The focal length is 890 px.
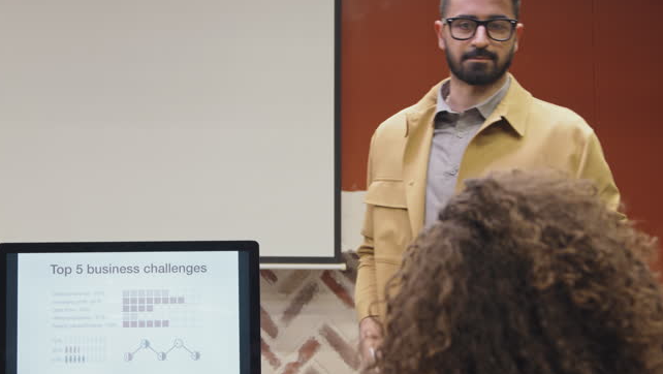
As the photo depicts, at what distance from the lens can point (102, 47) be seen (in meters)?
3.31

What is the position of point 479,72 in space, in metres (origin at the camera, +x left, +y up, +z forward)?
(-0.31, 0.24, 1.88)

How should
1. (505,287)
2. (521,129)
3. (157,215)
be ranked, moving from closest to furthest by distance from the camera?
(505,287) < (521,129) < (157,215)

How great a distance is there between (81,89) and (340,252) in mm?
1136

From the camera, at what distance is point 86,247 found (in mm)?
1765

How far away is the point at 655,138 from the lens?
3533 millimetres

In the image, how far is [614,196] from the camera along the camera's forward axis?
177 centimetres

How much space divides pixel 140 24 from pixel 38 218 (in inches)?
31.9

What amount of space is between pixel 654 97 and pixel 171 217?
76.1 inches

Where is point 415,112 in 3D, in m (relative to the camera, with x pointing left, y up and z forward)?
(-0.19, 0.17, 1.98)

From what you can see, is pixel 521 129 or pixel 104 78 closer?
pixel 521 129

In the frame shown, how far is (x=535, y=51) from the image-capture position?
3504 mm

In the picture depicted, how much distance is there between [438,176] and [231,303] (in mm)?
507

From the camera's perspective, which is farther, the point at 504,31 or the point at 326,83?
the point at 326,83

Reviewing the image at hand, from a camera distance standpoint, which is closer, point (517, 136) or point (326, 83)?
point (517, 136)

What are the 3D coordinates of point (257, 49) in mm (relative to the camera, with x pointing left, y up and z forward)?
(279, 520, 3360)

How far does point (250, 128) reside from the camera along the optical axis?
10.9ft

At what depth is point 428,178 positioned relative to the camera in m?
1.90

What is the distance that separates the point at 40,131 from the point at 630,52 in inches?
90.2

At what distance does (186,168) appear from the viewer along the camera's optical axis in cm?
330

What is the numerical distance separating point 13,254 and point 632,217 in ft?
8.13

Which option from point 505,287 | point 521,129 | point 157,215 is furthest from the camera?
point 157,215

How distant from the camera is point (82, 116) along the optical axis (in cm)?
328
